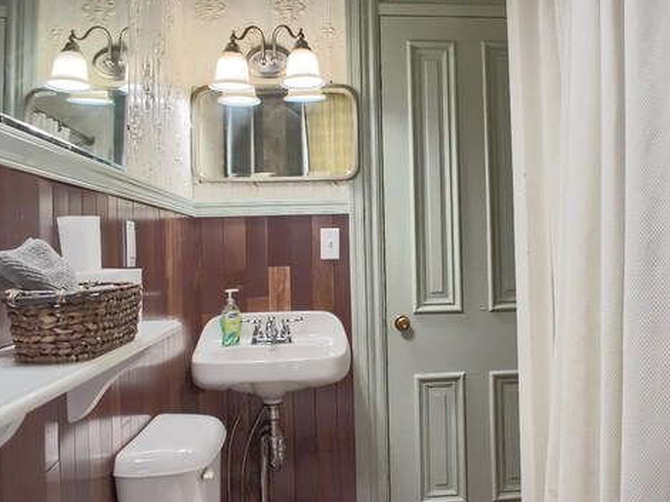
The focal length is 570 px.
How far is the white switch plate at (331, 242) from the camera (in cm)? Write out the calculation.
Opposite edges: (330, 227), (330, 260)
Physical size ≈ 12.8 cm
Size in the image = 260 - 227 = 33 px
Depth = focal length * physical size / size in the image = 570 * 12.8 / 33 = 221.1 cm
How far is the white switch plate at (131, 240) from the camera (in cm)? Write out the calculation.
Opposite edges: (130, 220), (131, 267)
Physical size ≈ 12.1 cm
Size in the image = sqrt((131 - 130)^2 + (267 - 220)^2) = 47 px
Depth = focal length * physical size / size in the image = 570 * 12.1 / 47 = 146.7 cm
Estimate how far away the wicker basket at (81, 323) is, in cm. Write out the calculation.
Opposite edges: (9, 328), (139, 316)
Physical size ≈ 17.6 cm
Size in the image = sqrt((139 - 9)^2 + (328 - 316)^2) = 131 px
Depth = focal length * physical size / size in the image = 570 * 17.6 / 131 = 76.6 cm
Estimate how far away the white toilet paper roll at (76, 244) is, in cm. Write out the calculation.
Opposite edges: (78, 215), (78, 273)
Physical size ≈ 11.0 cm
Size in the image = 273 - 215 = 58 px
Depth = focal length * physical size / size in the image = 570 * 11.0 / 58 = 108.1 cm
